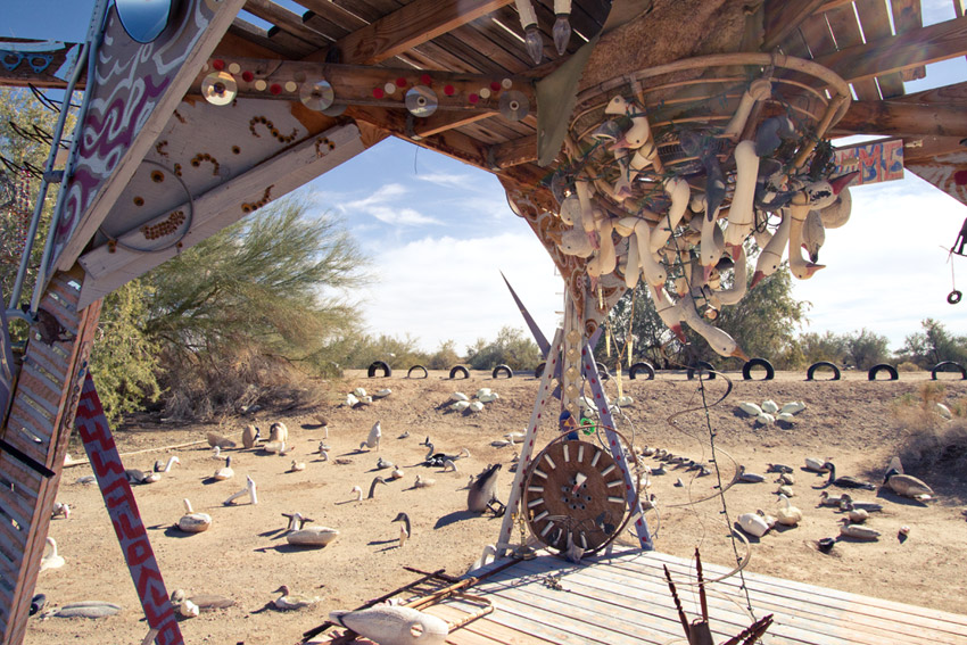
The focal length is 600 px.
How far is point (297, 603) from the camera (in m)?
4.785
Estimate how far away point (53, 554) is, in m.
5.664
